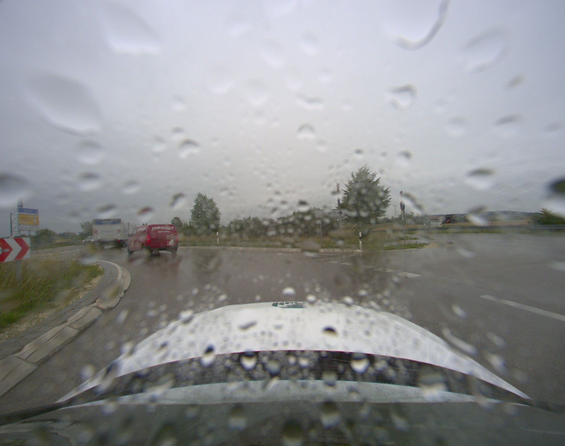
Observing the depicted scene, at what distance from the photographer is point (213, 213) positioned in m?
28.2

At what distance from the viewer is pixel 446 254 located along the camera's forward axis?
918 centimetres

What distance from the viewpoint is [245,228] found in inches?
1047

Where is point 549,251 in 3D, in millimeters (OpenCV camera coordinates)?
(11474, 1286, 9207)

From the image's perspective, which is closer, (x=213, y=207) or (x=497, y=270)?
(x=497, y=270)

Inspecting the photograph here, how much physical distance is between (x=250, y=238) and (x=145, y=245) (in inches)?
381

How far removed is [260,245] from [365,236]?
9368mm

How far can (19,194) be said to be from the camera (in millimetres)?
19223

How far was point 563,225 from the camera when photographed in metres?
17.0

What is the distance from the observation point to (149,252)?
40.1ft

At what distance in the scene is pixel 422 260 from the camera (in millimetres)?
7908

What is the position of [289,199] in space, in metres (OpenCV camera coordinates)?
(0.17, -1.33, 12.98)

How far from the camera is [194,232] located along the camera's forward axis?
136 ft

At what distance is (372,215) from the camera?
17.9 m

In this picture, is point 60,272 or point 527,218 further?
point 527,218

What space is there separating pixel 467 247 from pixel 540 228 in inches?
685

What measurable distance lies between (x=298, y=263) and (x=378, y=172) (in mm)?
14258

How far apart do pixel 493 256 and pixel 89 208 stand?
33.6 metres

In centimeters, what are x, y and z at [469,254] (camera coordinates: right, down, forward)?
(797, 141, 921)

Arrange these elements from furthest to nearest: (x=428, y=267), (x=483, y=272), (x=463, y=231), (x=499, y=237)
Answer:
(x=463, y=231)
(x=499, y=237)
(x=428, y=267)
(x=483, y=272)

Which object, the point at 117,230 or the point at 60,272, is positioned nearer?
the point at 60,272

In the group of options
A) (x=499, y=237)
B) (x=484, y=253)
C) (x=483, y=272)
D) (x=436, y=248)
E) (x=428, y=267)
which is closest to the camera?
(x=483, y=272)

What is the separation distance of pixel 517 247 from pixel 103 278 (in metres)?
17.7
